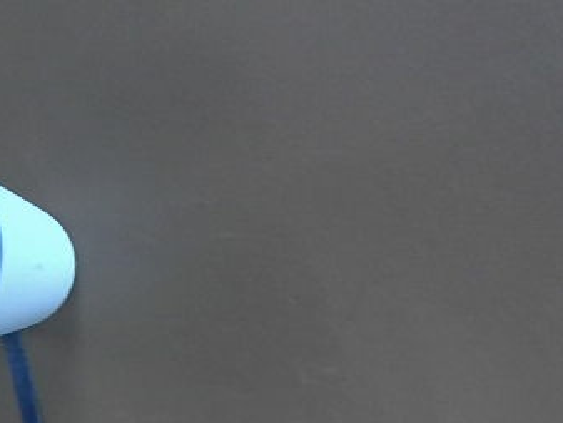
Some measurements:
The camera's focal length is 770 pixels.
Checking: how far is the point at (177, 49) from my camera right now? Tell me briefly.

0.375 m from the camera.

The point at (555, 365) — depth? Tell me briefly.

About 0.328 m.

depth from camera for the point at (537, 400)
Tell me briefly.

0.328 m.

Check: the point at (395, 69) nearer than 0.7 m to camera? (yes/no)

Yes

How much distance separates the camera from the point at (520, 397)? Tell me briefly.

Maybe 0.329 m.

